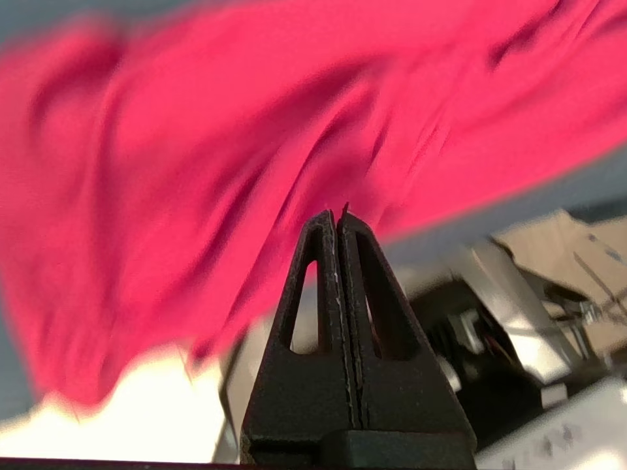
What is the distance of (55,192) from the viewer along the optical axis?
18.6cm

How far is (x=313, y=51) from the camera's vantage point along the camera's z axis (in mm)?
190

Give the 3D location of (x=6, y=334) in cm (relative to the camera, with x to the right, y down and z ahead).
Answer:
(-15.0, 4.9, 20.0)

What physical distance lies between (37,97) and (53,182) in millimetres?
36

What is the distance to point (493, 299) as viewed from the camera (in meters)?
0.596

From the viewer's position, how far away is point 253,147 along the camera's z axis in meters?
0.207

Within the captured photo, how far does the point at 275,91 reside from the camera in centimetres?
19.6

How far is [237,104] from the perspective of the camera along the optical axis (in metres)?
0.195

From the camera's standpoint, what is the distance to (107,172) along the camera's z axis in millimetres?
191

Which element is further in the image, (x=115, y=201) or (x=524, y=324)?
(x=524, y=324)

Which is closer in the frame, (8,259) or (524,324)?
(8,259)

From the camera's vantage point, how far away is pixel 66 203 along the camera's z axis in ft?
0.618

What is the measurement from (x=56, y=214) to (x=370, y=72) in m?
0.159

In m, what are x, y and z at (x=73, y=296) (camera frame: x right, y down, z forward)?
(-0.117, 0.030, 0.202)

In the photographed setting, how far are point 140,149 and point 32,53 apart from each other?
56 mm

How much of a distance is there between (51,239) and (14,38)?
86 mm

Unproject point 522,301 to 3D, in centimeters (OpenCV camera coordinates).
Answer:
(28.6, 9.2, 59.2)

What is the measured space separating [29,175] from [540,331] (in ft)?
2.026

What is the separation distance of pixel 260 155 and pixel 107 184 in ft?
0.238

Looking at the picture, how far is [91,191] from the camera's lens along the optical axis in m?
0.191
